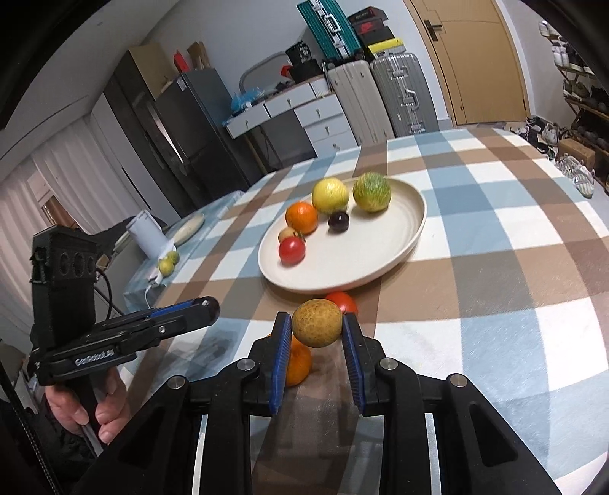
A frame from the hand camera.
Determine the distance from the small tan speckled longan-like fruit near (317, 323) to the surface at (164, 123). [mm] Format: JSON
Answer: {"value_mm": 2699}
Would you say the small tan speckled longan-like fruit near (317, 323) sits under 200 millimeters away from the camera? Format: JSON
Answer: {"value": true}
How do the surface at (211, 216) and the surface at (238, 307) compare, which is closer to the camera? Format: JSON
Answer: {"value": "surface at (238, 307)"}
